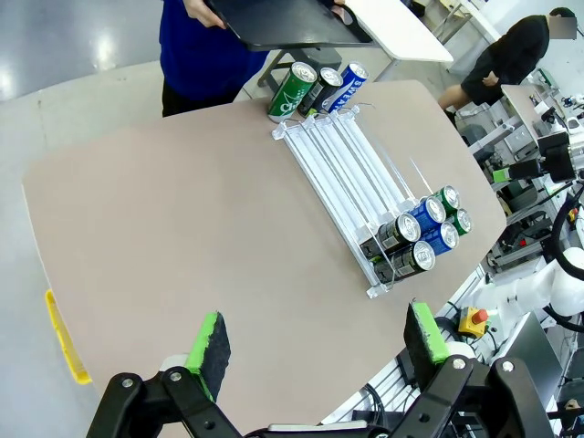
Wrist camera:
How far does the camera sit from pixel (331, 205), in mm? Format: JSON Answer: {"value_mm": 636}
Which is the far one, pixel (174, 306) or pixel (503, 364)? Format: JSON Answer: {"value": "pixel (174, 306)"}
What depth would a depth sensor at the camera report for pixel (482, 73), in mm? Format: JSON Answer: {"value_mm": 1887}
Can you tell how far pixel (182, 144) is from the camera, in mm? Format: JSON Answer: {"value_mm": 554}
What is the distance between pixel (425, 163) and pixel (482, 73), measured point to point, in mm? Format: JSON Answer: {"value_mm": 1678}
